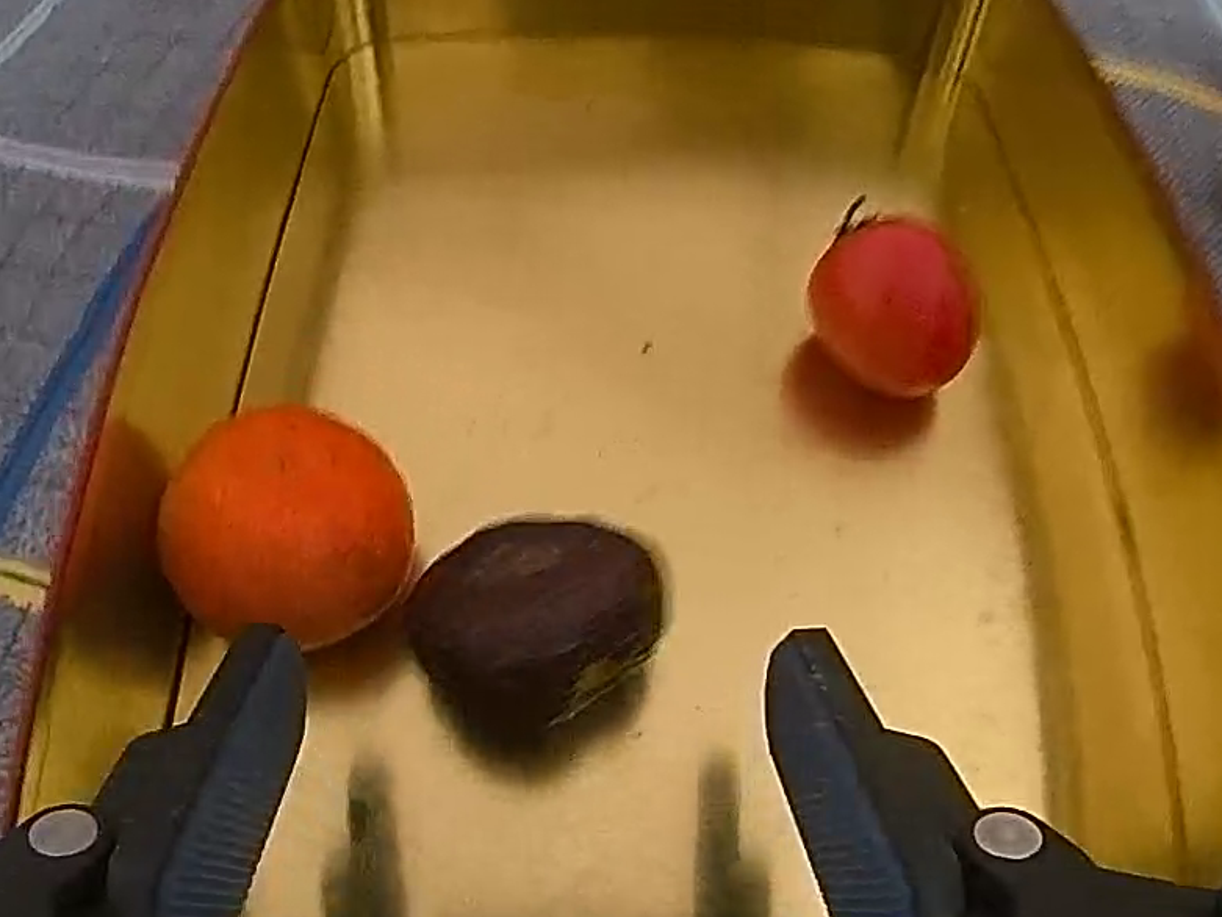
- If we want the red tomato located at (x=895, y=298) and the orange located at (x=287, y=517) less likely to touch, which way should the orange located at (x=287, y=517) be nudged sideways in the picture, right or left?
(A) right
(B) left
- (B) left
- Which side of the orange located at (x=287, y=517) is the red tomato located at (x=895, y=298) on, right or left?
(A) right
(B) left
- (A) right
